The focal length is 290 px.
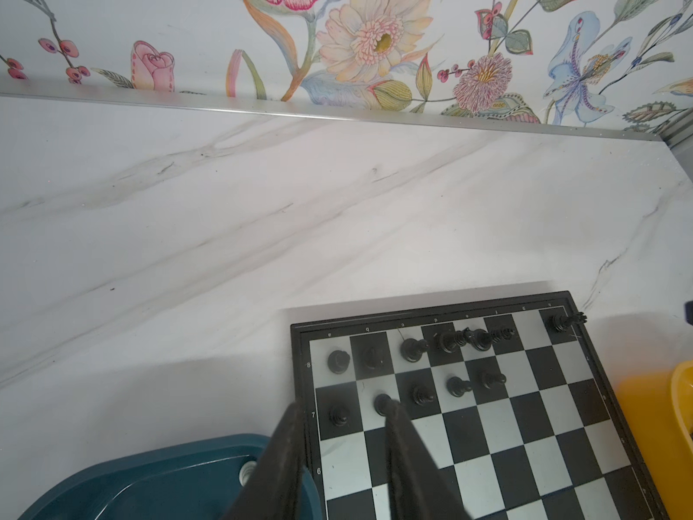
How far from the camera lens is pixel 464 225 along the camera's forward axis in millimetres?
369

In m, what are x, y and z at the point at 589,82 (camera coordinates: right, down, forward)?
(0.403, -0.275, 0.478)

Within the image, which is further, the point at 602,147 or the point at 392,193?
the point at 602,147

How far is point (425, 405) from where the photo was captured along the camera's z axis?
25.6cm

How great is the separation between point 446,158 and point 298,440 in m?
0.40

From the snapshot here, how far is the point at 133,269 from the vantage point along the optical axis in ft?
0.87

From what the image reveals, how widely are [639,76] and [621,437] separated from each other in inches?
21.02

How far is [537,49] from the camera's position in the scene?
0.41 meters

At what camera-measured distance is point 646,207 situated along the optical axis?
0.46m

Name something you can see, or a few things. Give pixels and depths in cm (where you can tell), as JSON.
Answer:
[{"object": "board", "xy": [496, 428], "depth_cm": 26.2}, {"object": "black pawn", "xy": [381, 402]}, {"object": "teal tray", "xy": [137, 486], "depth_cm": 20.9}]

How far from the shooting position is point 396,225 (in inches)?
13.63

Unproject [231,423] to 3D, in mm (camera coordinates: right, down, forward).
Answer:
(-93, 123, 239)

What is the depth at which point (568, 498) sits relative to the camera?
254 millimetres

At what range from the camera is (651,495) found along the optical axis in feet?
0.89

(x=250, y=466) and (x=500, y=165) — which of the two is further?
(x=500, y=165)

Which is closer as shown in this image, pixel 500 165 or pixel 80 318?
pixel 80 318

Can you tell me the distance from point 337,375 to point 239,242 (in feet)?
0.51

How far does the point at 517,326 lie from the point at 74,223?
44.4cm
